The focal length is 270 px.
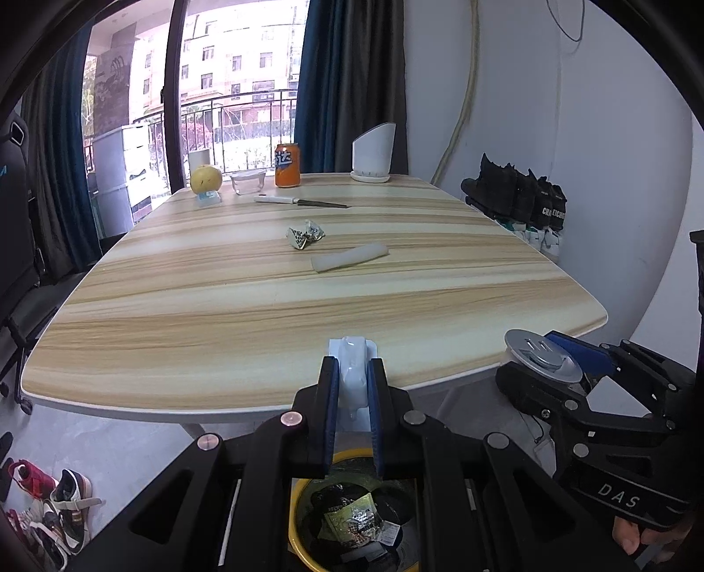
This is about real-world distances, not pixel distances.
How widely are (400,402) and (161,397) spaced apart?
0.553ft

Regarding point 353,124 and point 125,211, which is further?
point 125,211

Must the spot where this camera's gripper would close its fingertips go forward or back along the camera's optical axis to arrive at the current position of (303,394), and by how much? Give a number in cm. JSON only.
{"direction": "back", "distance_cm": 3.8}

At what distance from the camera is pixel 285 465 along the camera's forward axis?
60 mm

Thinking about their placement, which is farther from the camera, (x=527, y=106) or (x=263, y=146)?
(x=263, y=146)

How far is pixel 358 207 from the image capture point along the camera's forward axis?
1.639ft

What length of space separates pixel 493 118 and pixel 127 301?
1744 millimetres

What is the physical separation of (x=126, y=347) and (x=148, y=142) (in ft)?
8.06

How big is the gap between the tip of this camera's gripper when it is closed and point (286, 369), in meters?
0.07

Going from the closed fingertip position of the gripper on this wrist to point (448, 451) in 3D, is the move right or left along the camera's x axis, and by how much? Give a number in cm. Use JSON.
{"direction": "right", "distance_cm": 2.6}

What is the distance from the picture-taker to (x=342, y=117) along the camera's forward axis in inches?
43.30

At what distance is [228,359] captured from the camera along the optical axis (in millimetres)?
188

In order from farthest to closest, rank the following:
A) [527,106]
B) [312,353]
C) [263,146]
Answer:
[263,146] > [527,106] > [312,353]

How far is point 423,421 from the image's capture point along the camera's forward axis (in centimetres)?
7.5

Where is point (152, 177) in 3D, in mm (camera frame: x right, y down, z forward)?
(-1738, -1068, 1712)

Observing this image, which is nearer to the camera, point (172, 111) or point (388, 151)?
point (388, 151)

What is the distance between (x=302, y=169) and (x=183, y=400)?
54.31 inches

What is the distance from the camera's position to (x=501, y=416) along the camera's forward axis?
66.7cm

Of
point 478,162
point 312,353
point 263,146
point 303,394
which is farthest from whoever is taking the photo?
point 263,146

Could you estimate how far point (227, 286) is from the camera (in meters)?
0.27

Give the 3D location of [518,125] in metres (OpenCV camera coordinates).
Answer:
(0.854, -0.896, 0.978)

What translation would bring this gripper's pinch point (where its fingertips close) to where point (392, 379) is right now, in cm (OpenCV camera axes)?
(2.9, 2.1, 5.3)

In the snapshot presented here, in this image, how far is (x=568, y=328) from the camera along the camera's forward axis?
23.6cm

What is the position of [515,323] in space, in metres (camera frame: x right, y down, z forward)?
(0.166, 0.024, 0.240)

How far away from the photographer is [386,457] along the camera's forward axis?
65mm

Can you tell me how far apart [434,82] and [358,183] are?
1.14m

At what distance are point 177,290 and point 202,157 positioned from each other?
566 millimetres
